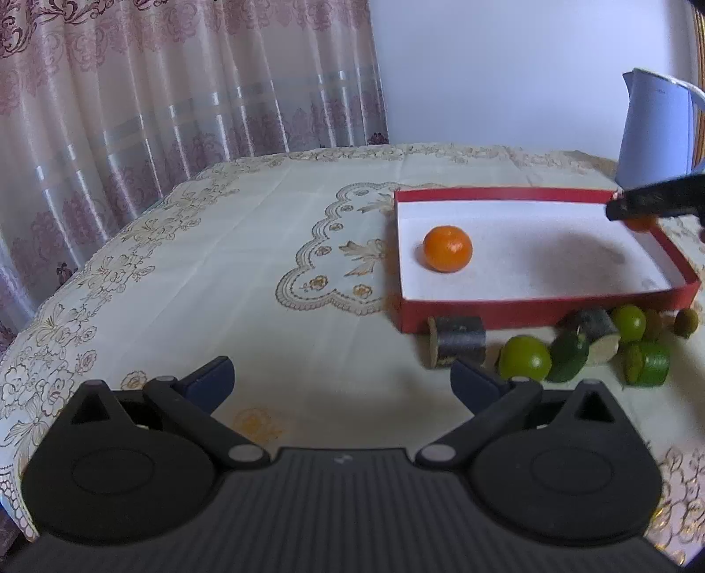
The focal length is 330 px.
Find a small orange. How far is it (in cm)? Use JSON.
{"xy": [446, 243], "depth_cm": 26.8}
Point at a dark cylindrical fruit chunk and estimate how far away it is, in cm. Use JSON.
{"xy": [456, 337], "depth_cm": 18.9}
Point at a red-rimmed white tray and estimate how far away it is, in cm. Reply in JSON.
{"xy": [549, 255], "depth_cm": 27.9}
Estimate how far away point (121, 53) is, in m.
0.498
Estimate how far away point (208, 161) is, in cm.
83.6
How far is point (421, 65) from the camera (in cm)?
103.4
